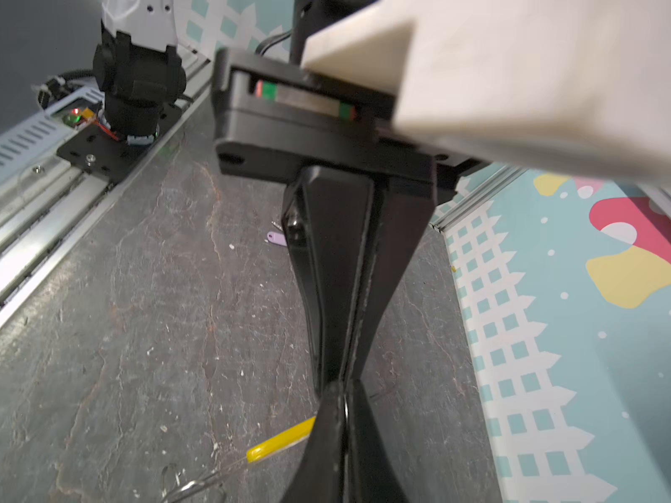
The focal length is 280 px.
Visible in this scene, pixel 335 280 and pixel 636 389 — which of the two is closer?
pixel 335 280

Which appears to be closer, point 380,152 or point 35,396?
point 380,152

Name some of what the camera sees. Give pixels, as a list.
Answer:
- tag (276, 238)
- yellow segment (281, 439)

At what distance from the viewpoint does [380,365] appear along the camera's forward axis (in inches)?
18.91

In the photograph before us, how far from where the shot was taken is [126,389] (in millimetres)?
295

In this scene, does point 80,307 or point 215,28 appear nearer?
point 80,307

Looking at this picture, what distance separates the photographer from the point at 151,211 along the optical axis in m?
0.399

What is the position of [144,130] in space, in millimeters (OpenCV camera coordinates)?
(-281, -167, 421)

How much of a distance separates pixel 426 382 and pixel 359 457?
0.514 m

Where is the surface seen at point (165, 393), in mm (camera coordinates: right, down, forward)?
(-179, 139, 309)

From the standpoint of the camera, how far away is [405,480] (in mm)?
404

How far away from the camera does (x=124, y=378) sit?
0.977ft

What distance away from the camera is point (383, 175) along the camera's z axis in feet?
0.301

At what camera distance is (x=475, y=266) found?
75.9cm

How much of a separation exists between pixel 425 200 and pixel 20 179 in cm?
46.2

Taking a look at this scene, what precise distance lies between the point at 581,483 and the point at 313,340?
595mm

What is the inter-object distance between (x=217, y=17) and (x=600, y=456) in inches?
39.94

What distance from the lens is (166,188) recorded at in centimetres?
42.7
